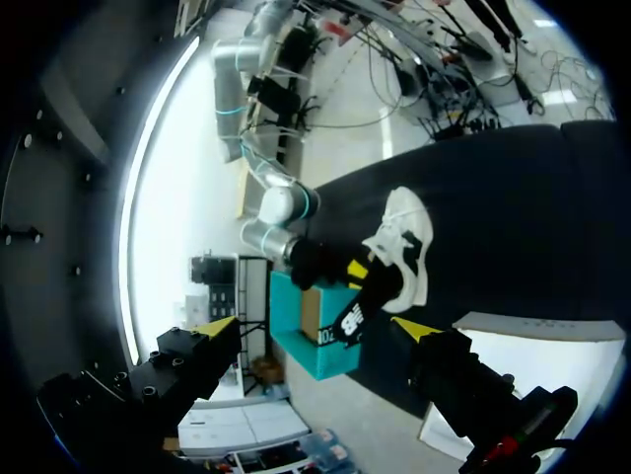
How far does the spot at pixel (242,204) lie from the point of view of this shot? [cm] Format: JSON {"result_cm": 268.3}
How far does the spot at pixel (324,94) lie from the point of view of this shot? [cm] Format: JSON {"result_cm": 242.4}
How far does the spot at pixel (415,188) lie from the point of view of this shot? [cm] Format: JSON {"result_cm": 46.7}
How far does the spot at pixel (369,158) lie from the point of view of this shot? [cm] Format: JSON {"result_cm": 169.8}
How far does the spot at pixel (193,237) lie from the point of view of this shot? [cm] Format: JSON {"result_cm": 271.8}
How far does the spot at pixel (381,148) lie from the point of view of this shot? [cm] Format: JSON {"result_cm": 156.9}
